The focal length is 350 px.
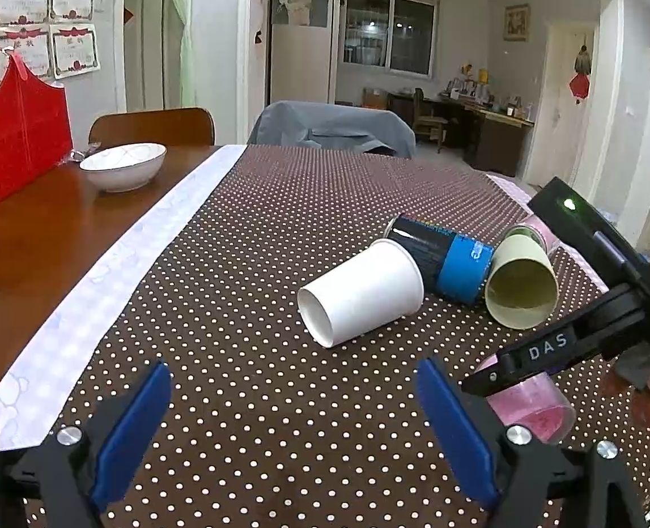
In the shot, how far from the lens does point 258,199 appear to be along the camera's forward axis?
0.527m

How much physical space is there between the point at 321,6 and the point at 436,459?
4.077 meters

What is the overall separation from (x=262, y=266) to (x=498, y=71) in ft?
17.116

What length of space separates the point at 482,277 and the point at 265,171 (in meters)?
0.464

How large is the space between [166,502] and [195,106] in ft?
8.132

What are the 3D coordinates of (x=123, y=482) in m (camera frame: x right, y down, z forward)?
(-0.049, 0.055, 0.063)

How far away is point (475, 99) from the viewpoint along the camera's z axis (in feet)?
14.143

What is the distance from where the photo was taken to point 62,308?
27.3 centimetres

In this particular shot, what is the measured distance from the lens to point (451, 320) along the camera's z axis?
0.328m

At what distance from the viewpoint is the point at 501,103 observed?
4023mm

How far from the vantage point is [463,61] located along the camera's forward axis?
429.3 cm

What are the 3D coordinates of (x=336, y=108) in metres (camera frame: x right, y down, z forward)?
(0.044, -0.494, 1.036)

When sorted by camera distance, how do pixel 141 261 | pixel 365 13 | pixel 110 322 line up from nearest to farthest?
1. pixel 110 322
2. pixel 141 261
3. pixel 365 13

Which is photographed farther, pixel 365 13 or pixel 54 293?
pixel 365 13

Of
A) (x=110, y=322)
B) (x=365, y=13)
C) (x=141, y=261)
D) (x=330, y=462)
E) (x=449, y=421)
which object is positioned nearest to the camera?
(x=449, y=421)

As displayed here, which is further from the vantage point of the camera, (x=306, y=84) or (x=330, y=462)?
(x=306, y=84)

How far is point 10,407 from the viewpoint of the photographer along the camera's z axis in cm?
17.0

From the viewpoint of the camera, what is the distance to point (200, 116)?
0.921 metres

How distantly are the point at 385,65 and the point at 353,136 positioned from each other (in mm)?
4304

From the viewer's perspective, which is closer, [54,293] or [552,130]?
[54,293]

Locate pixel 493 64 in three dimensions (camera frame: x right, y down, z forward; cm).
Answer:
(253.4, -289.2, 406.1)

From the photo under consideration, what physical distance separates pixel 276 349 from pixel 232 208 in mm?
281

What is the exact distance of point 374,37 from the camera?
4233mm
